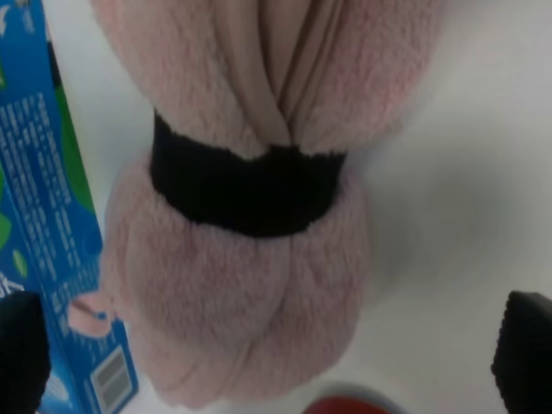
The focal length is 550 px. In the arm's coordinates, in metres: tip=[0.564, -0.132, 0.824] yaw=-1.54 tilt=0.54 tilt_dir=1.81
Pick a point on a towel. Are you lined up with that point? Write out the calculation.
Towel: pixel (244, 286)
Going straight down, the gripper lands at: (411, 173)
Offset right in the picture ≈ -0.023 m
Offset up in the picture ≈ -0.010 m
Picture right, in the arm's axes = (cos(yaw), sin(yaw)) = (cos(-1.54), sin(-1.54)) = (0.031, -1.000)
Picture up, in the arm's axes = (-sin(yaw), cos(yaw)) = (1.000, 0.031)
Move = offset right * picture right + offset up * picture up = -0.023 * (0.031, -1.000) + (-0.010) * (1.000, 0.031) = (-0.011, 0.023) m
Goal = tip + move = (0.564, -0.132) + (-0.011, 0.023) = (0.553, -0.109) m
Distance to move = sqrt((-0.011)^2 + 0.023^2) = 0.025 m
Lined up (within 0.02 m)? 0.025 >= 0.02, so no
